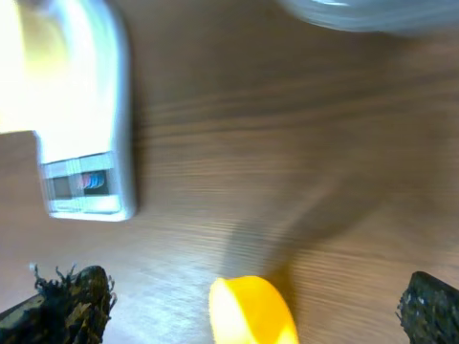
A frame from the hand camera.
end effector to the white digital scale at (47, 63) axial:
188 mm
the white digital scale at (47, 63) offset from gripper (L/R):
172 mm left
fingertip distance (the yellow-orange scoop at (251, 318)):
69 mm
